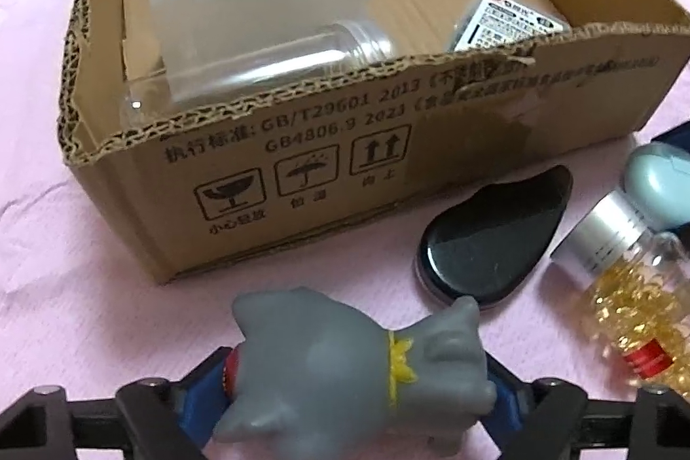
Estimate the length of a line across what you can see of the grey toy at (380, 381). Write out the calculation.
Physical size ≈ 7.0 cm
Opposite edges: (232, 374), (496, 388)
Size in pixels = √((496 - 232)² + (388 - 374)²) = 264 px
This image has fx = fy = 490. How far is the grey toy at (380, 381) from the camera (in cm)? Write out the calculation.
Depth = focal length × physical size / size in pixels = 490 × 7.0 / 264 = 13.0 cm
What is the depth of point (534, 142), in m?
0.186
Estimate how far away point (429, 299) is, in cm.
17.6
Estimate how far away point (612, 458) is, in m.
0.153
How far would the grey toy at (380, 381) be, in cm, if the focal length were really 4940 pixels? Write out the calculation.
Depth = focal length × physical size / size in pixels = 4940 × 7.0 / 264 = 131.0 cm
